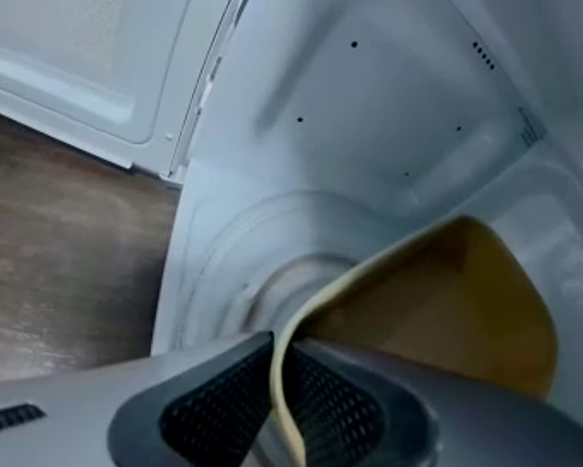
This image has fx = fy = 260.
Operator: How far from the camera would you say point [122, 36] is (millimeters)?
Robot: around 115mm
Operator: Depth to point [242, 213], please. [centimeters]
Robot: around 18.1cm
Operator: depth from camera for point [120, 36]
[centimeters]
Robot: around 11.5cm
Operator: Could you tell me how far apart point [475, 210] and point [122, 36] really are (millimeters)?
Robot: around 335mm
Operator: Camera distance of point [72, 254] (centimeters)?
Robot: around 14.4cm
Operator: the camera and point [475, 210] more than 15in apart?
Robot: no
